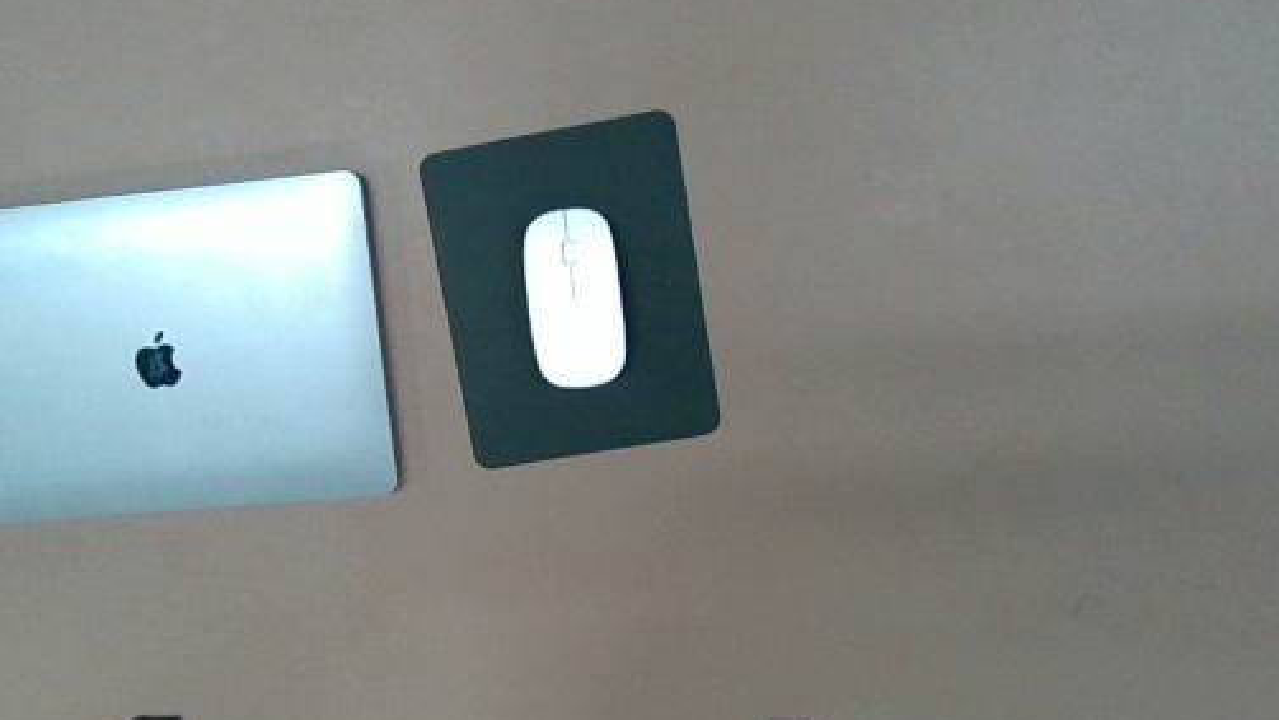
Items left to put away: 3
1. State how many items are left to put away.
3 items
2. Q: distance between the shut silver laptop at column 158, row 352 and the white mouse at column 578, row 296?
0.280m
3. How long is the white mouse at column 578, row 296 please?
0.114m
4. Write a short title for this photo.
Laptop and mouse on a desk
5. The white mouse at column 578, row 296 width?
0.061m
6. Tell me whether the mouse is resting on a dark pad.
Yes, the mouse is resting on a dark pad.
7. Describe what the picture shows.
A closed silver laptop with a dark apple logo lies to the left of a white mouse on a dark mouse pad, all on a plain brownish surface.
